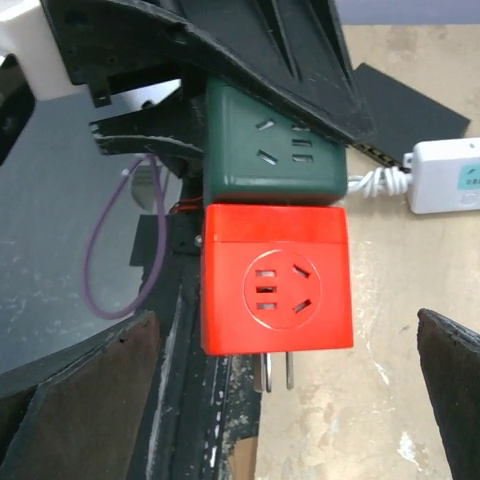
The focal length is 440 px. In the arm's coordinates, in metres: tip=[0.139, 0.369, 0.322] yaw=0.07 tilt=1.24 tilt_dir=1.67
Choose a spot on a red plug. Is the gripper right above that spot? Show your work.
Red plug: at (276, 287)
Where the gripper would land: (291, 335)
Gap right in the picture ≈ -0.005 m
Gap up in the picture ≈ 0.016 m
Picture right, in the arm's axes = (cos(yaw), sin(yaw)) = (cos(0.07), sin(0.07)) = (0.998, 0.070)
Picture up, in the arm's axes = (-sin(yaw), cos(yaw)) = (-0.070, 0.998)
Move = gap right · picture right + gap up · picture up = -0.005 · (0.998, 0.070) + 0.016 · (-0.070, 0.998) = (-0.006, 0.016) m
New position = tip + move = (0.139, 0.369) + (-0.006, 0.016) = (0.133, 0.385) m
Length of the move = √((-0.006)² + 0.016²) = 0.017 m
Lined up (within 0.02 m)? 0.017 < 0.02, so yes
